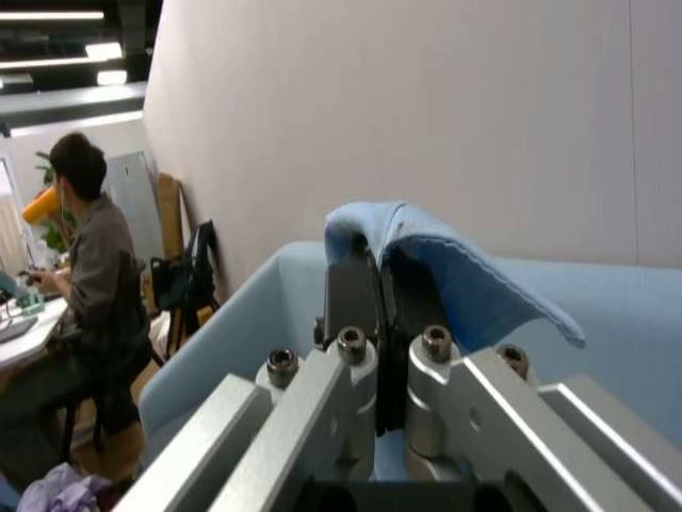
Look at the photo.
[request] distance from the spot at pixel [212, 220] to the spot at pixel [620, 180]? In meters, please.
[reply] 2.506 m
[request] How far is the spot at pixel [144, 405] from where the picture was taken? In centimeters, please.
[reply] 113.7 cm
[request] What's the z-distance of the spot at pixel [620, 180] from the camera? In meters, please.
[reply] 0.549 m
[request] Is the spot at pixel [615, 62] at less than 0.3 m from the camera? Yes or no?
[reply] no
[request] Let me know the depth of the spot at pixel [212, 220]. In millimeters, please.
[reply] 2622 mm
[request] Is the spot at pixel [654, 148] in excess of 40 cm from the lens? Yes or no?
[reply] yes
